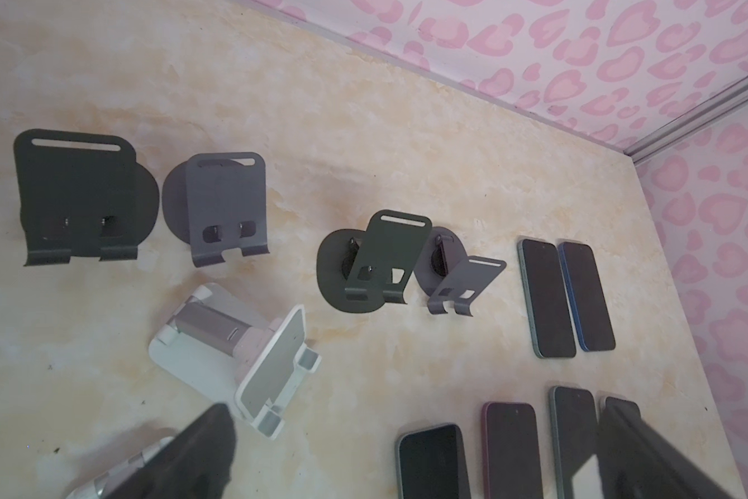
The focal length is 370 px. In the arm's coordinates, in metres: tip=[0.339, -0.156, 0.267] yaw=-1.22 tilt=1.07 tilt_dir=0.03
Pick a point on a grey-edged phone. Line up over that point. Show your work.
Grey-edged phone: pixel (430, 455)
Going straight down, the gripper lands at: (242, 436)
Offset right in the image ≈ 0.166 m
Offset up in the image ≈ -0.015 m
Image right, in the arm's axes = (cos(yaw), sin(yaw)) = (cos(-1.22), sin(-1.22)) = (0.344, -0.939)
Image up, in the arm's axes = (-sin(yaw), cos(yaw)) = (0.939, 0.344)
Move = offset right × image right + offset up × image up = 0.166 × (0.344, -0.939) + (-0.015) × (0.939, 0.344) = (0.043, -0.161) m
Target = tip + move = (0.339, -0.156) + (0.043, -0.161) = (0.382, -0.317) m
Distance to move = √(0.043² + (-0.161)²) = 0.167 m
Already lined up (within 0.02 m)? 0.167 ≥ 0.02, so no
